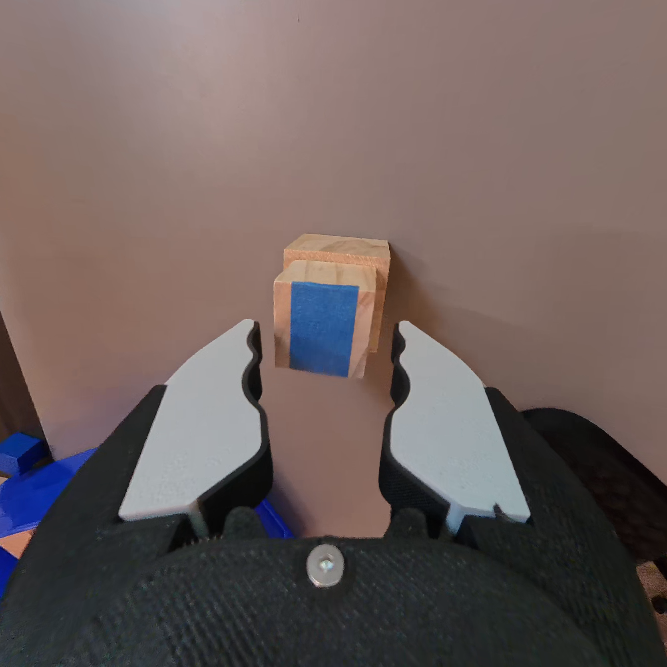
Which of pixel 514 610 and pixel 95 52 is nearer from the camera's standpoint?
pixel 514 610

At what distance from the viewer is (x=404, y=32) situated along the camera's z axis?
157 mm

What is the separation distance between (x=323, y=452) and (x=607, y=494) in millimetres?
211

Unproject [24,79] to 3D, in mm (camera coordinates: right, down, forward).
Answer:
(-172, -140, 182)

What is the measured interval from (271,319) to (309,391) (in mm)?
64

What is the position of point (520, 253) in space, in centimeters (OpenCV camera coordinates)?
(10.8, -4.5, 19.2)

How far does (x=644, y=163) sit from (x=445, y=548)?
0.216 m

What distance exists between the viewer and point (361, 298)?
0.121 meters

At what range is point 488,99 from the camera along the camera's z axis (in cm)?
16.4

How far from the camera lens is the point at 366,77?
0.166 meters

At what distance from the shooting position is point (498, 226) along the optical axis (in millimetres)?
187

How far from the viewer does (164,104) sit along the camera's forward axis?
0.180 meters

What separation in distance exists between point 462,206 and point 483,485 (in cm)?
16.2

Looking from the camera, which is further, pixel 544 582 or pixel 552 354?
pixel 552 354

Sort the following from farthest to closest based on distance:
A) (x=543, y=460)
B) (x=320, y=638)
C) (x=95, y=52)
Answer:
(x=95, y=52), (x=543, y=460), (x=320, y=638)

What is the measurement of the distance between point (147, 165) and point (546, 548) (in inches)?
9.61

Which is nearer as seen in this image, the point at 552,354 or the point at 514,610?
the point at 514,610

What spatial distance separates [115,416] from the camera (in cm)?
28.3

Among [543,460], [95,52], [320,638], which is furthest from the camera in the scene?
[95,52]

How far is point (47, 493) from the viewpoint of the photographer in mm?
236

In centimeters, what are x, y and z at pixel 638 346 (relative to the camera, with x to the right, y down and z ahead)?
(19.1, 0.9, 20.6)

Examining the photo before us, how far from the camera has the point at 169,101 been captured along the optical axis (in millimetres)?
179

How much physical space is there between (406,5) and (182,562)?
21.9 centimetres
